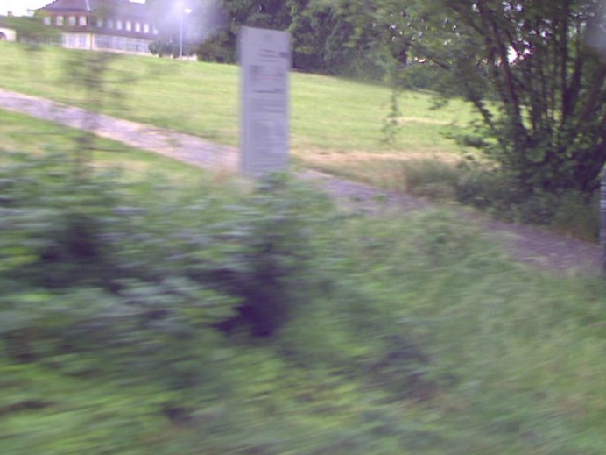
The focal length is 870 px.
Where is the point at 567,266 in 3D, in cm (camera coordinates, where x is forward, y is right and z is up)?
(748, 224, -31)

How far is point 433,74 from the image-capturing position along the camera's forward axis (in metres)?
12.6

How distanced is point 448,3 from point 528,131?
189 cm

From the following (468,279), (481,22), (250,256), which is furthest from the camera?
(481,22)

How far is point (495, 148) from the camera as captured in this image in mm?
11442

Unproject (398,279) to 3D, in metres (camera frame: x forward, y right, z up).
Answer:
(6.85, 0.74, -0.38)

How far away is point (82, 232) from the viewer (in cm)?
539

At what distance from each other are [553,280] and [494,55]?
5293 millimetres

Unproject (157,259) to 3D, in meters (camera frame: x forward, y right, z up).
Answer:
(5.11, -0.85, -0.18)

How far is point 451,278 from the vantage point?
6.56m

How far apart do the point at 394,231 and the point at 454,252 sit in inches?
24.2

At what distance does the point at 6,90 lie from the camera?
57.8 ft

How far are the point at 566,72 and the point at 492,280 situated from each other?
658 centimetres

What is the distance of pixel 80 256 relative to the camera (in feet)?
17.4

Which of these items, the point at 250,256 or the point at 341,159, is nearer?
the point at 250,256

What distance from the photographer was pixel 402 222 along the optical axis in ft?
24.6

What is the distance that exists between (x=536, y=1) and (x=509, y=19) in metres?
0.92

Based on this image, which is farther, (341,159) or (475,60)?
(341,159)

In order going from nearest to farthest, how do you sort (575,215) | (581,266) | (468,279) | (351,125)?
(468,279), (581,266), (575,215), (351,125)

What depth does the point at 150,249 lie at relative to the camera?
5033 mm

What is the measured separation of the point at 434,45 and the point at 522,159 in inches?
171

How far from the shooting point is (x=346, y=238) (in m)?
6.26

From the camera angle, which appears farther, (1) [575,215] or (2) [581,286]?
(1) [575,215]
